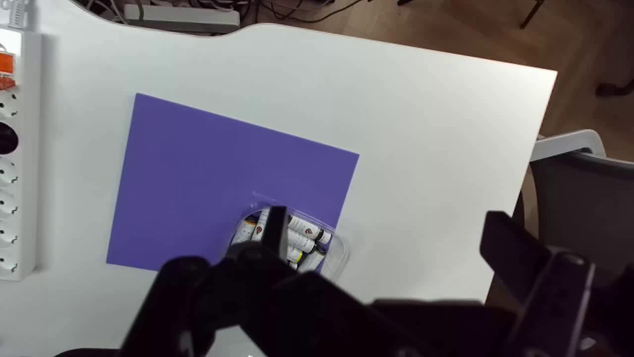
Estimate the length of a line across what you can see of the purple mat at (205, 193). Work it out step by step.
Real span ≈ 32.6 cm
Edge pixels: (121, 178), (338, 219)
Span in the image = √((338 − 121)² + (219 − 178)²) = 221 px
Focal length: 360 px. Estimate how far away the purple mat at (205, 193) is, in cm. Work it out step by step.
Depth = focal length × real span / span in the image = 360 × 32.6 / 221 = 53.1 cm
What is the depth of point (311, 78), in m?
0.516
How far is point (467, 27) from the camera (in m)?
1.571
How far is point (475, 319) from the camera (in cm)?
9.1
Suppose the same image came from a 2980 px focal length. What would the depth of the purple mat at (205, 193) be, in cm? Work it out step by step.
Depth = focal length × real span / span in the image = 2980 × 32.6 / 221 = 439.6 cm
